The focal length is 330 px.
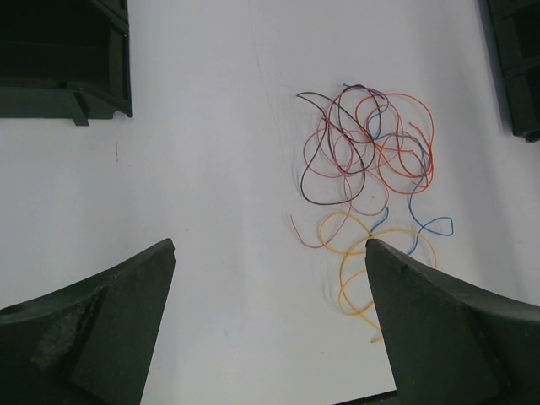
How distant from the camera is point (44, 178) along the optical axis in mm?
357

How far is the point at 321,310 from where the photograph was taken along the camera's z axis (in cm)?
40.7

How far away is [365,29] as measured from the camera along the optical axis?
0.540m

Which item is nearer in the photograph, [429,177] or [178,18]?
[178,18]

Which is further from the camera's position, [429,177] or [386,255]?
[429,177]

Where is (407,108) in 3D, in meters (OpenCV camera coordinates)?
(0.216, -0.154, 0.523)

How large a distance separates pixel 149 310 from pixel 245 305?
0.276 meters

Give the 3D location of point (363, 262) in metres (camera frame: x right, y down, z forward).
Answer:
(0.120, 0.077, 0.438)

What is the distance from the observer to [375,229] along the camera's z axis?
455 millimetres

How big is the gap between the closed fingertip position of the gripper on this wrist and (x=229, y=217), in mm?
259

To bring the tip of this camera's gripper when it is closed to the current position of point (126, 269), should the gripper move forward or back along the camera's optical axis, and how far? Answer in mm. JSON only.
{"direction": "back", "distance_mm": 44}

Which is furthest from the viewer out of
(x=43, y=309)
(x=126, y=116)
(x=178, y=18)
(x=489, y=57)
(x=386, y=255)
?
(x=489, y=57)

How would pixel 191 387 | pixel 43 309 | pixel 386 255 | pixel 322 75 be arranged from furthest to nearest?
pixel 322 75, pixel 191 387, pixel 386 255, pixel 43 309

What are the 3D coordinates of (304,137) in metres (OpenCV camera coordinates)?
(0.043, -0.095, 0.459)

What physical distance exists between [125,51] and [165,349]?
34.5cm

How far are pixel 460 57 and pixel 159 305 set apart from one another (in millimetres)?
669

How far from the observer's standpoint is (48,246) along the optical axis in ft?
1.124

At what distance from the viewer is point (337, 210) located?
17.54 inches

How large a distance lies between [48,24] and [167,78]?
134 mm

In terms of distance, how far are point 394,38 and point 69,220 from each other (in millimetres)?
557

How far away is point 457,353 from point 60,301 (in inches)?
3.77

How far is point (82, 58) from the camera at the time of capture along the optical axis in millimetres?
396

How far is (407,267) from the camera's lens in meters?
0.105

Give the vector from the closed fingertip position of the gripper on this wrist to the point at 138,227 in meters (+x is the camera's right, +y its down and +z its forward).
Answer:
(-0.150, 0.008, 0.223)

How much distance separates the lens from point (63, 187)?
36.0 cm

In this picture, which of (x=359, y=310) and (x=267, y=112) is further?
(x=267, y=112)

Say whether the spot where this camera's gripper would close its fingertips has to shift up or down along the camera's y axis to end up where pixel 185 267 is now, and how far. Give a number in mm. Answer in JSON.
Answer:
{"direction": "down", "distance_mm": 53}
